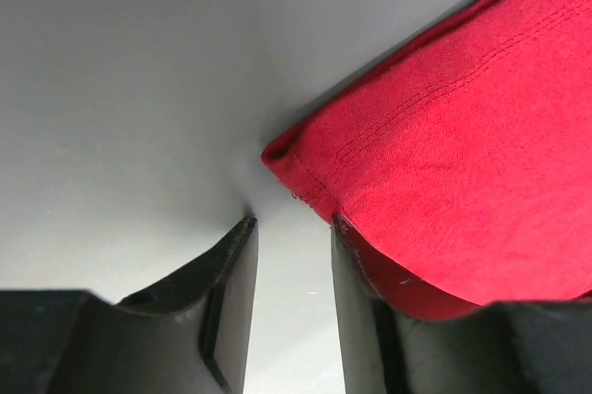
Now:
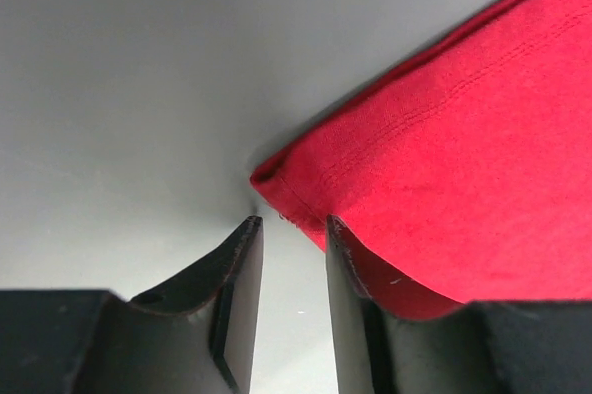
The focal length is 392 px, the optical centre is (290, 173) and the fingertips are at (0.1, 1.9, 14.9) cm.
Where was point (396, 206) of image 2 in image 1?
[415, 185]
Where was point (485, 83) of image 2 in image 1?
[518, 51]
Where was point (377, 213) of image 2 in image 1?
[394, 192]
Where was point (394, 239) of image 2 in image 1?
[411, 220]
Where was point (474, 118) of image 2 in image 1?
[503, 90]
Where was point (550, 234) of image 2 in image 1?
[571, 214]
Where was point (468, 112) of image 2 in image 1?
[497, 84]
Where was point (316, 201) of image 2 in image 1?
[332, 180]
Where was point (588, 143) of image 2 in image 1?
out of view
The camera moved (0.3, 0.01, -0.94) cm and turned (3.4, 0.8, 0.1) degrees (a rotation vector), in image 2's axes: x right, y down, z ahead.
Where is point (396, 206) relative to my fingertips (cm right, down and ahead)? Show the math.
In image 1: (415, 185)
Lens distortion: small
Corrected for the turn = (415, 185) rotated by (-3.4, -0.8, -0.1) degrees = (409, 208)
Shift in x = 409 - 396 = 13 px
Pixels from centre = 409 - 290 = 119 px
Depth = (focal length · move right - pixels from centre · move ahead) / shift = (392 · 0.3 - 119 · (-0.94)) / 13 = (117.6 - (-111.86)) / 13 = 229.46 / 13 = 17.7 cm
Right of the camera = (x - centre x) · depth / focal length = (396 - 290) · 17.7 / 392 = 4.8 cm
Down from the camera = (y - centre y) · depth / focal length = (206 - 173) · 17.7 / 392 = 1.5 cm
Offset = (right, down, depth) - fingertips = (4.8, 1.5, 17.7) - (0.1, 1.9, 14.9) = (4.7, -0.4, 2.8) cm
Between the fingers? no
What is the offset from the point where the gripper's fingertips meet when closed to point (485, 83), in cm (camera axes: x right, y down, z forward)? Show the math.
In image 1: (518, 51)
Lens distortion: small
Corrected for the turn = (518, 51) rotated by (-3.4, -0.8, -0.1) degrees = (507, 77)
Shift in x = 507 - 485 = 22 px
Pixels from centre = 507 - 290 = 217 px
Depth = (focal length · move right - pixels from centre · move ahead) / shift = (392 · 0.3 - 217 · (-0.94)) / 22 = (117.6 - (-203.98)) / 22 = 321.58 / 22 = 14.6 cm
Right of the camera = (x - centre x) · depth / focal length = (485 - 290) · 14.6 / 392 = 7.3 cm
Down from the camera = (y - centre y) · depth / focal length = (83 - 173) · 14.6 / 392 = -3.4 cm
Offset = (right, down, depth) - fingertips = (7.3, -3.4, 14.6) - (0.1, 1.9, 14.9) = (7.2, -5.3, -0.3) cm
Between the fingers? no
